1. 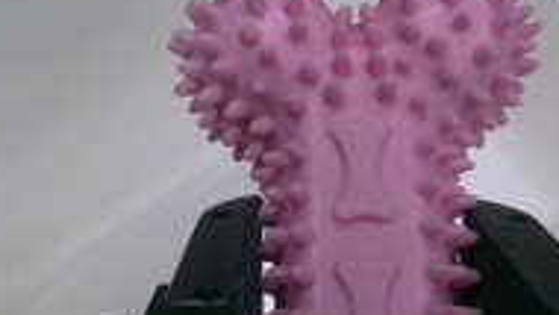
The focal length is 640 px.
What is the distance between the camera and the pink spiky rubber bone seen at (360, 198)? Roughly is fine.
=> around 0.08 m
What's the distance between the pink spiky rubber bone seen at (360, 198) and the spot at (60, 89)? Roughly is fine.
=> around 0.15 m
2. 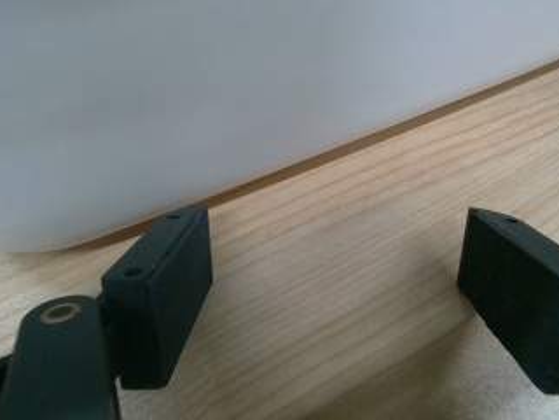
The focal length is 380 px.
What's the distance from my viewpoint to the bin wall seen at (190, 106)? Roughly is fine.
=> around 0.08 m
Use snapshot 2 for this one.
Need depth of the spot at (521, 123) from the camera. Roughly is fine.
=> around 0.13 m
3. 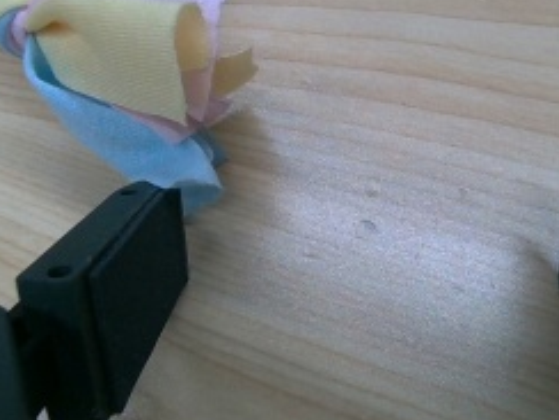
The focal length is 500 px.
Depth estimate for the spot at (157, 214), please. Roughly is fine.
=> around 0.08 m
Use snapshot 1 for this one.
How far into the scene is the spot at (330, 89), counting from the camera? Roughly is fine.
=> around 0.09 m
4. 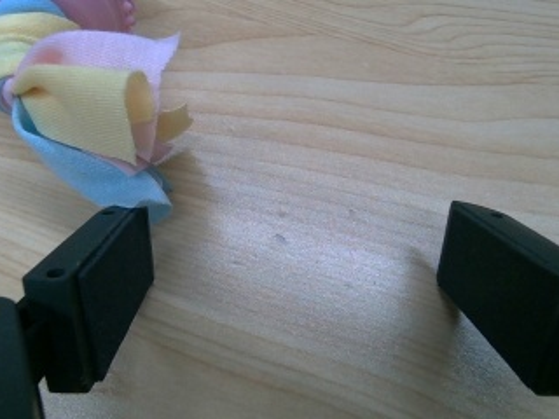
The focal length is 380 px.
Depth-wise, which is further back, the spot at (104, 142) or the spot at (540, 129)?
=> the spot at (540, 129)
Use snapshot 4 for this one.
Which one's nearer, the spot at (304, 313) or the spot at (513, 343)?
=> the spot at (513, 343)
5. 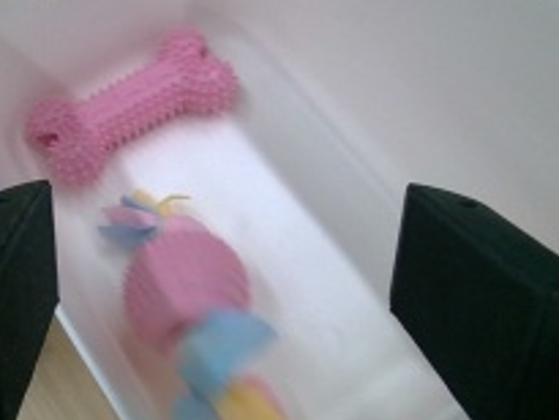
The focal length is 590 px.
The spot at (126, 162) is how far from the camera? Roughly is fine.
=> around 0.33 m
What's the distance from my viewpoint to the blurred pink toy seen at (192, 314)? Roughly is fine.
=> around 0.25 m
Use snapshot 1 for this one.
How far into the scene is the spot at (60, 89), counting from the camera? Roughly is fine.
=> around 0.21 m
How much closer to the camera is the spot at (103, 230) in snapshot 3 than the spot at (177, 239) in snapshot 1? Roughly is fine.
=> 0.21 m
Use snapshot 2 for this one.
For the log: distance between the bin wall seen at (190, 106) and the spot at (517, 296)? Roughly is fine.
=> around 0.07 m
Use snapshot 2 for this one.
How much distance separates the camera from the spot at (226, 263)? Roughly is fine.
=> around 0.11 m
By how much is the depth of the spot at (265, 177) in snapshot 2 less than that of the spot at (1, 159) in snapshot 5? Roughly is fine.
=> 0.10 m
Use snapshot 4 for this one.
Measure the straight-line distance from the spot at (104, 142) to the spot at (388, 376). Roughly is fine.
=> around 0.08 m
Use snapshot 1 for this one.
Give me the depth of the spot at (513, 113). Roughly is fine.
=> around 0.28 m
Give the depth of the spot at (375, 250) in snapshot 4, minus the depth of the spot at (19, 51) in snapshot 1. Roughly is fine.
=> -0.08 m
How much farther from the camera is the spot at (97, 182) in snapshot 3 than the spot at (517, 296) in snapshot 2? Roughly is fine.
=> 0.05 m
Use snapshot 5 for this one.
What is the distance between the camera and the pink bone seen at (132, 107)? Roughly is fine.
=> around 0.31 m
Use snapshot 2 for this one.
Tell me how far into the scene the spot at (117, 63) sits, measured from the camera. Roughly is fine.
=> around 0.06 m
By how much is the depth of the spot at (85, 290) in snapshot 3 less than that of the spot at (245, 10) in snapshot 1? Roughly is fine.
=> 0.03 m
